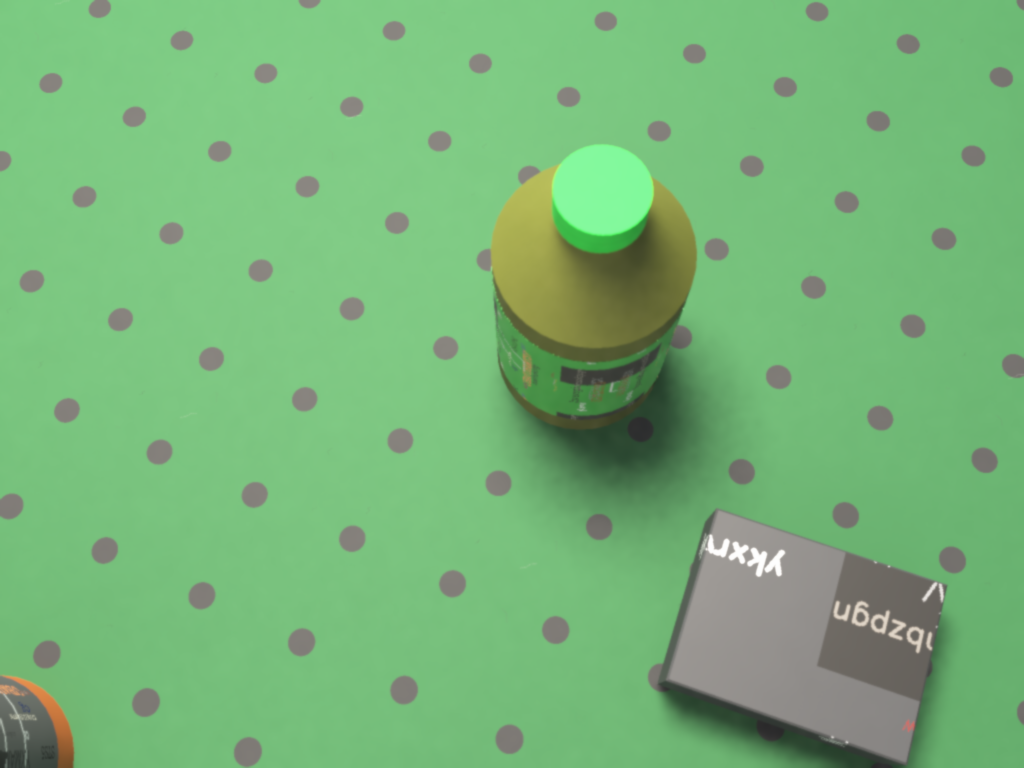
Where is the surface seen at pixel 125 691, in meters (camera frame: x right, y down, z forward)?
(-0.150, 0.119, 0.425)

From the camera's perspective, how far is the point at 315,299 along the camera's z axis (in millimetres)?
475

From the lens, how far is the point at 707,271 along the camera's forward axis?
1.566 ft

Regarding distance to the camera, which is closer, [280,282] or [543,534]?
[543,534]

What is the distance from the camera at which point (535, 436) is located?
45.5 cm

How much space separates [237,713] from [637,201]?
0.250 meters

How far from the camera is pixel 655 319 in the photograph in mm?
360

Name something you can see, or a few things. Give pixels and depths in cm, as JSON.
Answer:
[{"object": "box", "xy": [805, 637], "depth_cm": 40.0}]

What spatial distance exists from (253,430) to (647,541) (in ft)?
0.554

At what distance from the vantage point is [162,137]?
0.500 m

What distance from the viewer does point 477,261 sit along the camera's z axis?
0.480 m

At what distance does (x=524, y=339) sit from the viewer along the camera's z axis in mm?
379

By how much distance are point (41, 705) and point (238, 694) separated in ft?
0.233

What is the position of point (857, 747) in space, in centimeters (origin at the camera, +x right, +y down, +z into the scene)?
(12.2, 12.9, 38.9)

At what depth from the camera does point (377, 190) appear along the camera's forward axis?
1.610ft

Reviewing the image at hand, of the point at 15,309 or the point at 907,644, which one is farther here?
the point at 15,309

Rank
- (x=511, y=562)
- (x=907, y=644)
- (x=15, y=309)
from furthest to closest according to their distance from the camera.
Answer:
(x=15, y=309) > (x=511, y=562) > (x=907, y=644)

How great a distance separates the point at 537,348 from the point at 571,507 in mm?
94
